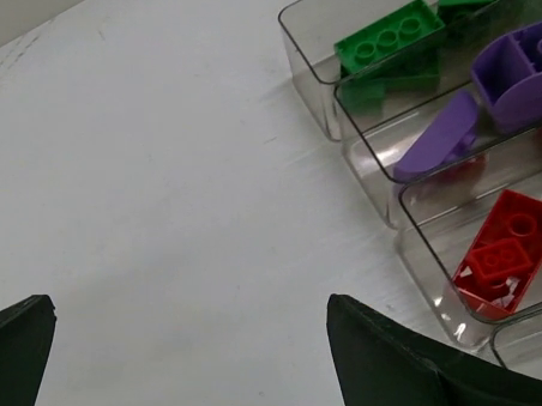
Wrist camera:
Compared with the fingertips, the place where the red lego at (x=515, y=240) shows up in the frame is higher.
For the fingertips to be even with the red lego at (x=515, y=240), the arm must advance 0.07 m.
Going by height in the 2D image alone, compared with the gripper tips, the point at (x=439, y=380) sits lower.
